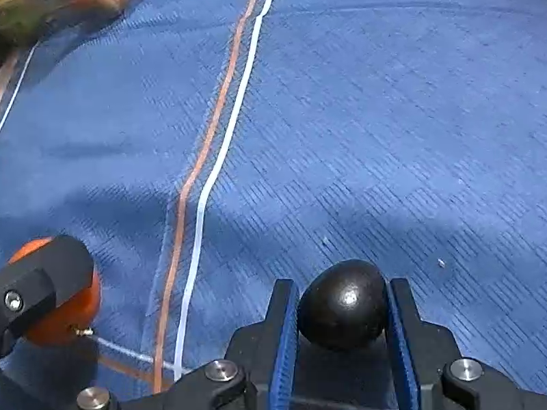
**Question:** How broad is the dark fruit? (Unit: metres) Reply in plain English.
**Answer:** It measures about 0.024m.

**Question:** From the camera, how far is the dark fruit? (Unit: metres) Reply in plain English.
**Answer:** I'd estimate 0.104m.

**Question:** Between the dark fruit located at (342, 305) and the cloth located at (475, 124), what's the distance? (Unit: metres) Reply in plain English.
**Answer:** 0.088m

